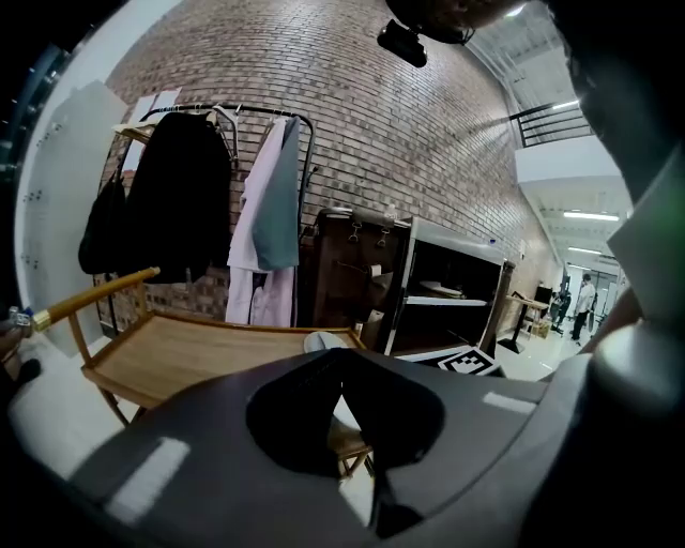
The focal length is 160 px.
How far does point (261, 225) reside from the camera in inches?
15.59

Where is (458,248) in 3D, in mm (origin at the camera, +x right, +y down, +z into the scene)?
(505, -96, 608)

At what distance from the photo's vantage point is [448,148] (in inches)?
42.59

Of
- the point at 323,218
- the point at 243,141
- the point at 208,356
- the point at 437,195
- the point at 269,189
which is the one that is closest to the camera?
the point at 208,356

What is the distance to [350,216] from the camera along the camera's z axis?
1.647 ft

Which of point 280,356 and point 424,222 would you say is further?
point 424,222

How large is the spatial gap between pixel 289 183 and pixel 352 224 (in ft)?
0.747

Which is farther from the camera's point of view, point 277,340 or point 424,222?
point 424,222

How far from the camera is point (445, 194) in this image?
1.138 meters

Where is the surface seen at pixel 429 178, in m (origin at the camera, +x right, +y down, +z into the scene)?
(0.684, -0.725, 1.067)

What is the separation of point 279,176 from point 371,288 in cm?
44.7

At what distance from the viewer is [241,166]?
0.707 m

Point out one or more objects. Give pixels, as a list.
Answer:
- slipper (319, 341)

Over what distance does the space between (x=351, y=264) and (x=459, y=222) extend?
4.266 ft

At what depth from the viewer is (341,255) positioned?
1.778ft

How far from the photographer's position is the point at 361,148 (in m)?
0.881

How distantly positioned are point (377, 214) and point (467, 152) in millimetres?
1654

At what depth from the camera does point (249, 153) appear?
27.83 inches
